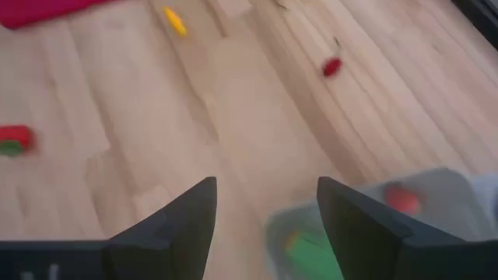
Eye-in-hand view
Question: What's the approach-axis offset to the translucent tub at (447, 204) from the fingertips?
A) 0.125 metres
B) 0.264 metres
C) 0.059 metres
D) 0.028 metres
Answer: A

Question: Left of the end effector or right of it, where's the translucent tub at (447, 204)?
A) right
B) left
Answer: A

